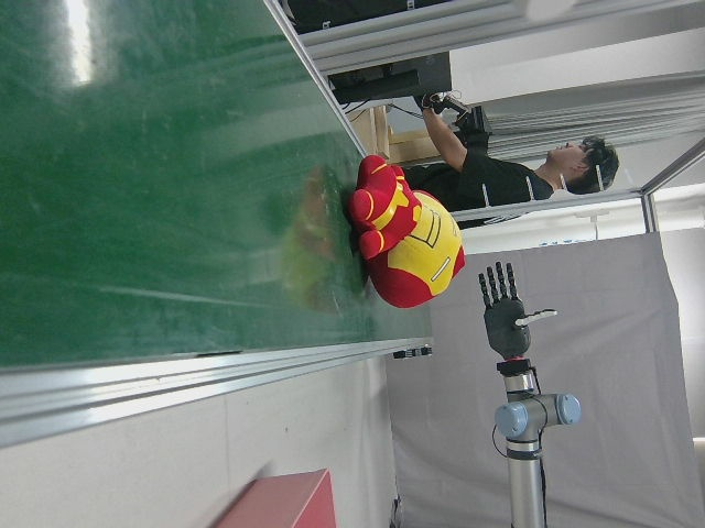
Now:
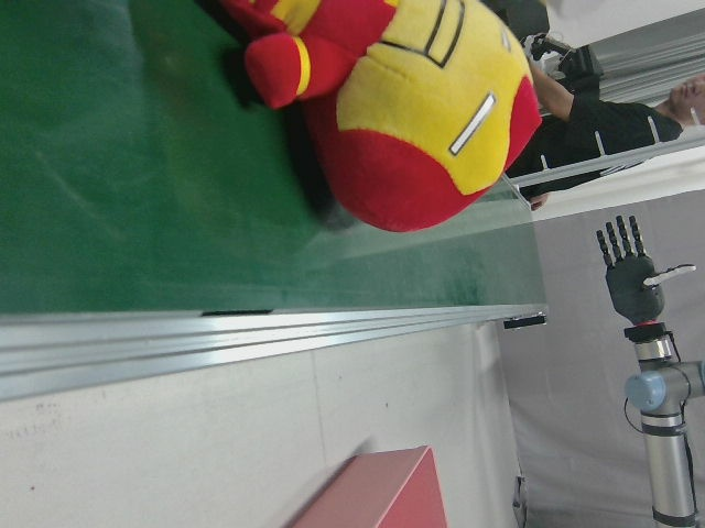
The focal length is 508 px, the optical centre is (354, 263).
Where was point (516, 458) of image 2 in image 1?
[394, 481]
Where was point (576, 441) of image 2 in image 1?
[449, 465]
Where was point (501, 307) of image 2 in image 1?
[397, 341]
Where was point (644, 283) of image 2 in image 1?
[516, 323]
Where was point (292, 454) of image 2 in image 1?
[200, 478]
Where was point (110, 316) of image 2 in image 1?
[143, 362]
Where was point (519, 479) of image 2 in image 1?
[396, 501]
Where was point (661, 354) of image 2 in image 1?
[525, 387]
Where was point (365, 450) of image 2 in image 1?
[265, 474]
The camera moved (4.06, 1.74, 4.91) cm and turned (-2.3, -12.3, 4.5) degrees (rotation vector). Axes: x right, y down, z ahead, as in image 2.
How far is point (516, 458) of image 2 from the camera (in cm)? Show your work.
Match in image 1: (394, 481)
Lens distortion: small
Corrected for the turn = (394, 481) rotated by (2.3, 12.3, -4.5) degrees = (523, 458)
Parallax in x = 523 - 516 = 7 px, too small to triangulate
Depth by eye ≈ 165.3 cm
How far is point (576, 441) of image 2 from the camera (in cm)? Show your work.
Match in image 1: (449, 465)
Lens distortion: small
Corrected for the turn = (449, 465) rotated by (2.3, 12.3, -4.5) degrees = (582, 442)
Parallax in x = 582 - 576 = 6 px, too small to triangulate
Depth by eye ≈ 160.0 cm
